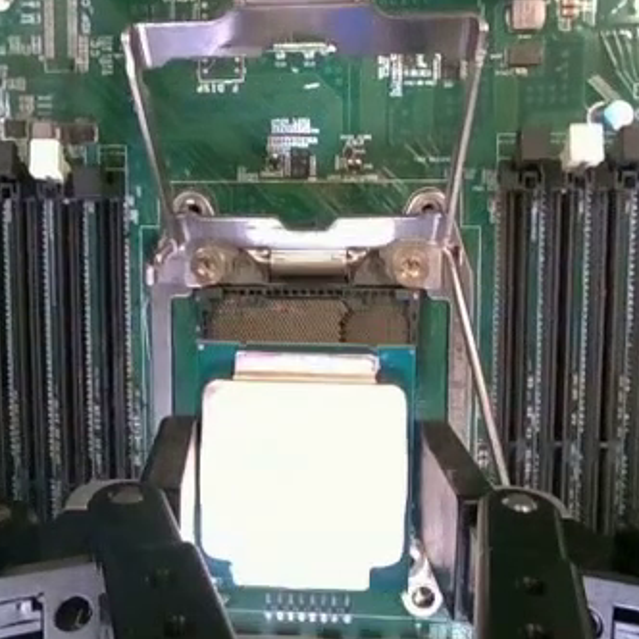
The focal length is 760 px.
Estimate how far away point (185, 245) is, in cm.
18.0
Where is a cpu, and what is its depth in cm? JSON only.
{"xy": [305, 489], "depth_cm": 14.0}
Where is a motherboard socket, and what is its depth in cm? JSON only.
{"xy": [305, 318], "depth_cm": 17.7}
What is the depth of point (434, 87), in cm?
17.6
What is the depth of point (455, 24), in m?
0.125
